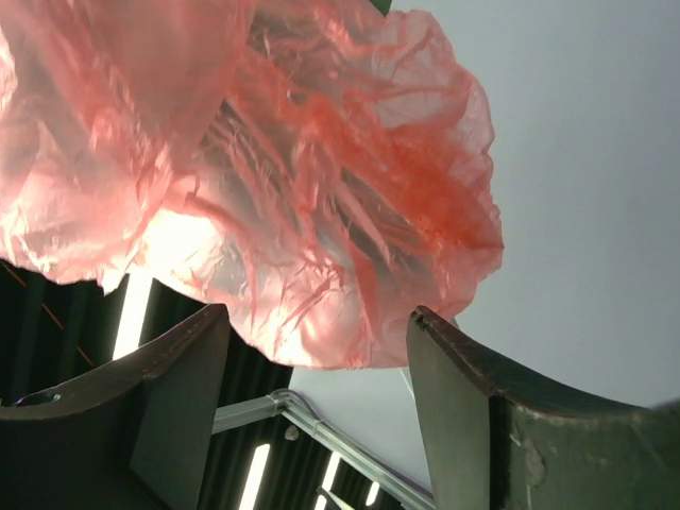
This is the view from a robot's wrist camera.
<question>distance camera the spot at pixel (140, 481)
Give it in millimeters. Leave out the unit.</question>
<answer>79</answer>
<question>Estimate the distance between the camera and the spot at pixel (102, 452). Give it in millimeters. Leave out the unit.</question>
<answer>65</answer>
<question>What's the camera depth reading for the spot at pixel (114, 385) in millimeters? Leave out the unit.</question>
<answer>81</answer>
